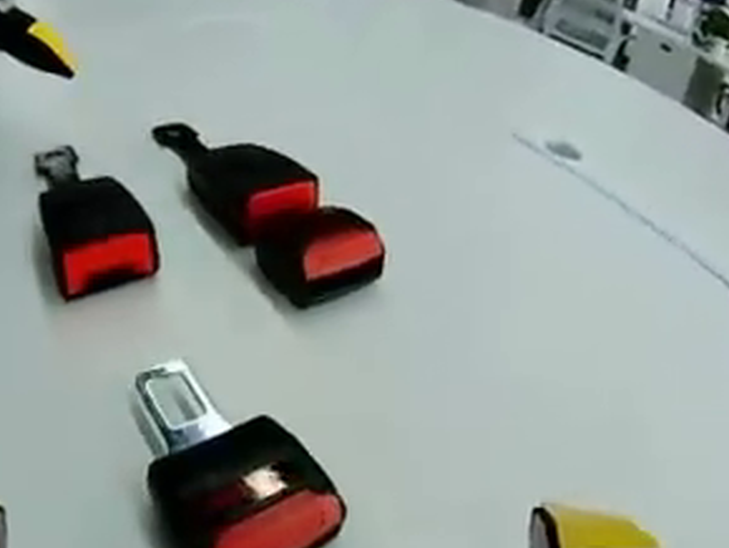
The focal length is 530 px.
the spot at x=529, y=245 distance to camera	336 millimeters
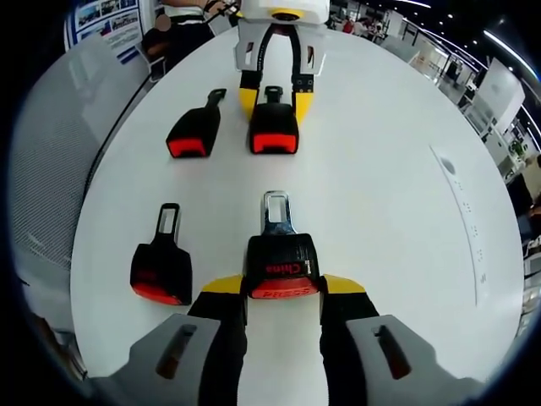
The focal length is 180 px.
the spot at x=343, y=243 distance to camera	149 millimeters
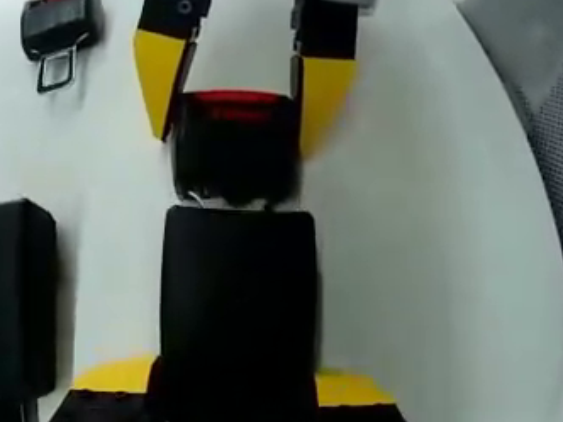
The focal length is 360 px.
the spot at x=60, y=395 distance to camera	106 millimeters
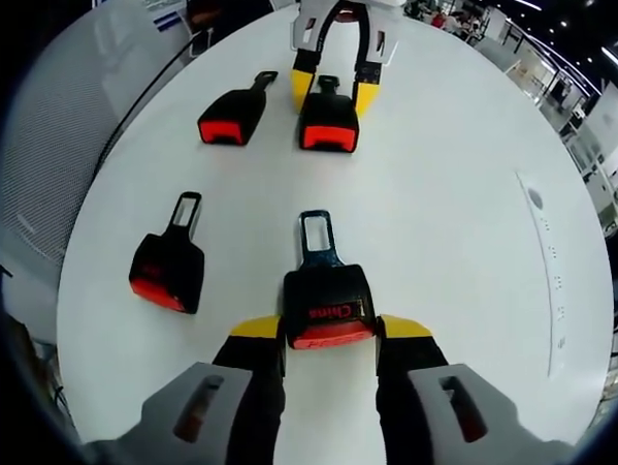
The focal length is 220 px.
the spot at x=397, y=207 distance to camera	169 millimeters
